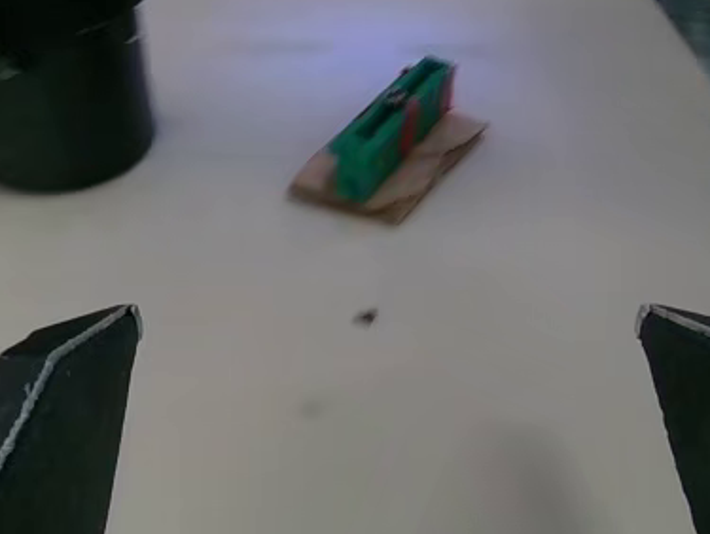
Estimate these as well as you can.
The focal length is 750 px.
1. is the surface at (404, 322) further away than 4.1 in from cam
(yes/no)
yes
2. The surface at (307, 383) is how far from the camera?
roughly 12.9 cm
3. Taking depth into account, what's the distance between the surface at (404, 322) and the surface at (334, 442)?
roughly 3.2 cm
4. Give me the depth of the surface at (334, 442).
roughly 12.0 cm
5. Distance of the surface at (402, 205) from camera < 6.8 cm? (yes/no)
no
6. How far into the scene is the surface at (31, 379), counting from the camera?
roughly 7.1 cm
